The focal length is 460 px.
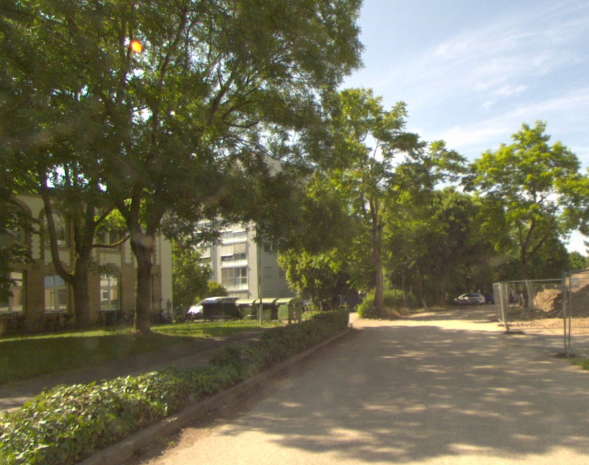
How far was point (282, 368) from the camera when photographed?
9493 mm

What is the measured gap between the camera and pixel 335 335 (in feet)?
53.5

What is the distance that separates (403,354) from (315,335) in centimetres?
267

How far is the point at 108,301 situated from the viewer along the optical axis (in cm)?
3019

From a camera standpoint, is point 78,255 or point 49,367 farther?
point 78,255

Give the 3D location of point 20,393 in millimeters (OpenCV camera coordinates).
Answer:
(-4528, 2795, 8593)

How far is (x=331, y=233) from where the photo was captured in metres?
14.5

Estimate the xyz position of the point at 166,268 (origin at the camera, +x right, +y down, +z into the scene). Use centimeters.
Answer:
(-800, 249, 3248)

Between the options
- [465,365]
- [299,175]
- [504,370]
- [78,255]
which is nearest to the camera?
[504,370]

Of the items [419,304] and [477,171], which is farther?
[419,304]

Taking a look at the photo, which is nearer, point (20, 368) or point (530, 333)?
point (20, 368)

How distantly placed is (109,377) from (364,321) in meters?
19.1

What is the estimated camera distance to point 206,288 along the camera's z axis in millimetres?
49109

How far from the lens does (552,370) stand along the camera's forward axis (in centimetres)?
841

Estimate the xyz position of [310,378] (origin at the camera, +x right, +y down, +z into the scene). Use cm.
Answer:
(38, 288, 897)

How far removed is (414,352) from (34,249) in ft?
73.7

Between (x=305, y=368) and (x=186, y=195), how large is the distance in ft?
14.4

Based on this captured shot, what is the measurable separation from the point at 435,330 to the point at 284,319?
31.7 ft

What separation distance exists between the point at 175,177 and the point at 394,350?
7.33 meters

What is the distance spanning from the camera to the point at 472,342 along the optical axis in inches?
549

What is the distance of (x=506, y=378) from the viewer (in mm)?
7761

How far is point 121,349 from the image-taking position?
553 inches

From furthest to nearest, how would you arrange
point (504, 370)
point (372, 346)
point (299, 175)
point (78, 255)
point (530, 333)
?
1. point (78, 255)
2. point (530, 333)
3. point (372, 346)
4. point (299, 175)
5. point (504, 370)
